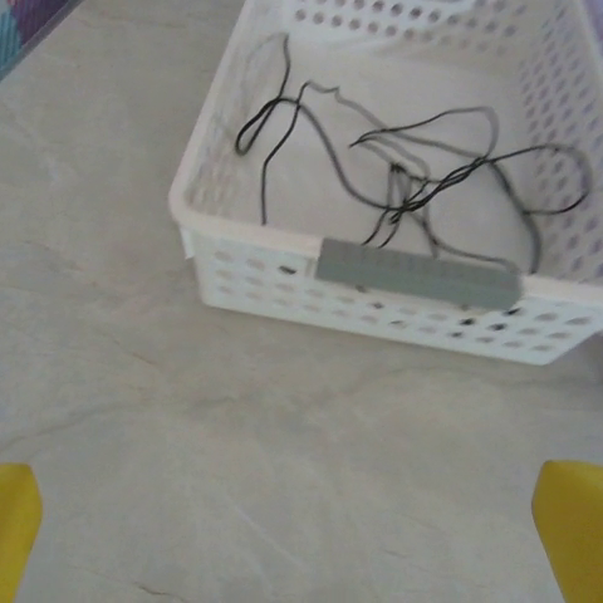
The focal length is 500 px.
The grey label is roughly 0.6 inches across.
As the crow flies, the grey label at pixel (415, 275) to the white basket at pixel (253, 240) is 2.5 inches.
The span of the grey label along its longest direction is 3.0 inches.
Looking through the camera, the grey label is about 7.4 inches away.
